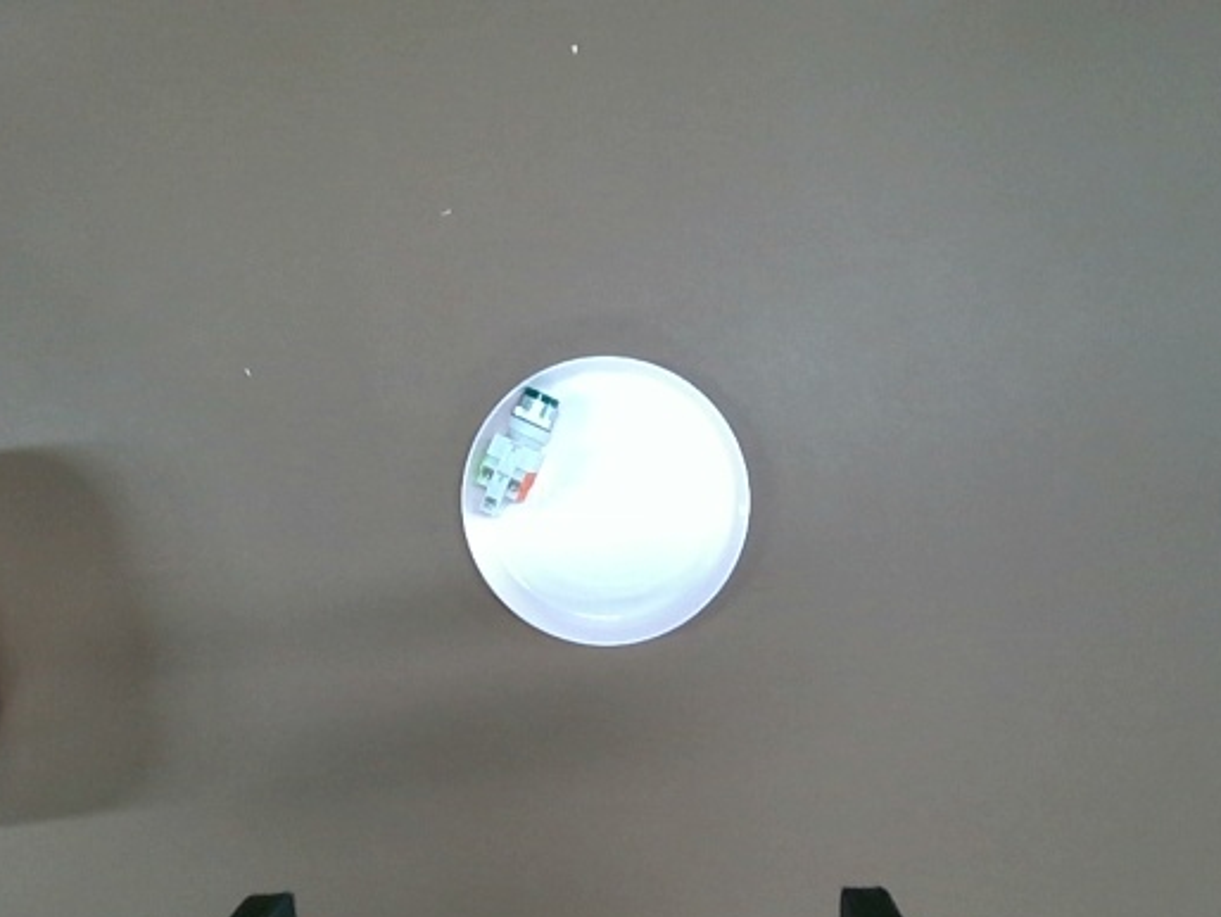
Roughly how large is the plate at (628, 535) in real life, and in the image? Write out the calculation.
Actual size ≈ 18.4 cm
Opposite edges: (605, 357), (605, 644)
Apparent size = 644 − 357 = 287 px
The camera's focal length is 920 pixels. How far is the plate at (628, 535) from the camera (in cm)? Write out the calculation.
Distance = focal length × actual size ÷ apparent size = 920 × 18.4 ÷ 287 = 59.0 cm
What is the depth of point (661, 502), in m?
0.597
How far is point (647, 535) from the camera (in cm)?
60.1
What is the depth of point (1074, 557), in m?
0.593
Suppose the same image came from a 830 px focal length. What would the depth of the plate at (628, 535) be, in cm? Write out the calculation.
Distance = focal length × actual size ÷ apparent size = 830 × 18.4 ÷ 287 = 53.2 cm
